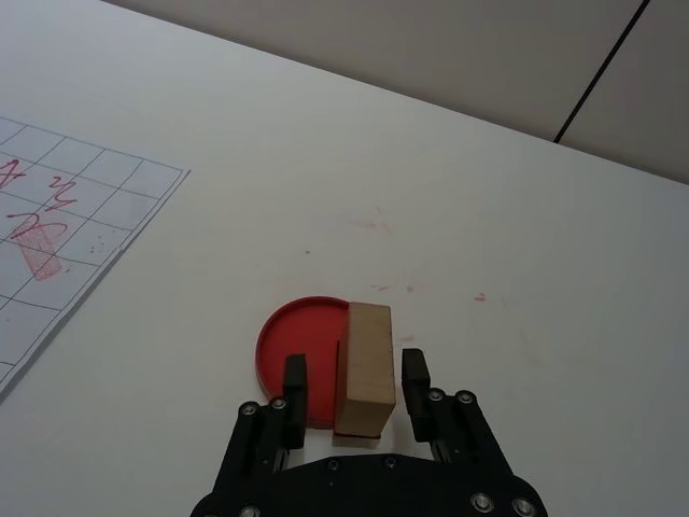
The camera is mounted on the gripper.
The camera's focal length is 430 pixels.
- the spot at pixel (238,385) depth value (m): 0.18
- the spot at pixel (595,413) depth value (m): 0.21
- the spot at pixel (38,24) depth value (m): 0.33
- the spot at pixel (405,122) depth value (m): 0.34
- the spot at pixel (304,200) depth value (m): 0.27
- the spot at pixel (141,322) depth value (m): 0.19
